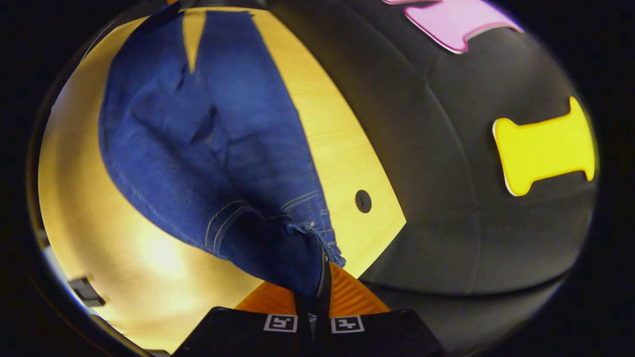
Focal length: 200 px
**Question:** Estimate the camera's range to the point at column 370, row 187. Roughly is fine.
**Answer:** 431mm

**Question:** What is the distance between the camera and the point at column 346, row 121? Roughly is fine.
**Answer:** 432mm

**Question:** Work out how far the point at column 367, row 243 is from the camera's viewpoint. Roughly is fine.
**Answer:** 389mm

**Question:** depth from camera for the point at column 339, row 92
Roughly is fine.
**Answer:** 442mm

